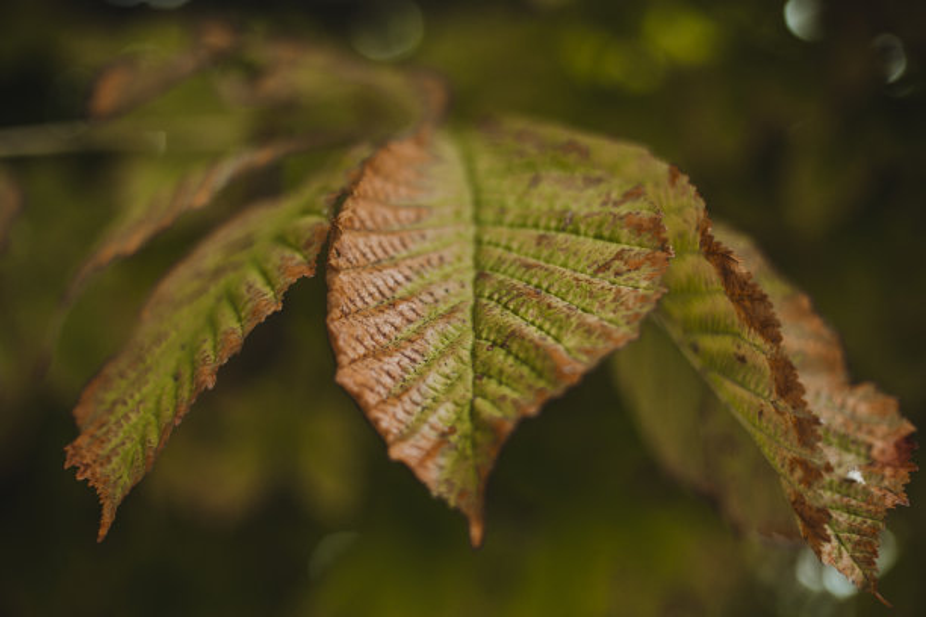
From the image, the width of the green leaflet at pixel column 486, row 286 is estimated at 8 cm.
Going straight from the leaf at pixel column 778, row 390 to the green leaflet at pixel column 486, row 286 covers 7 cm.
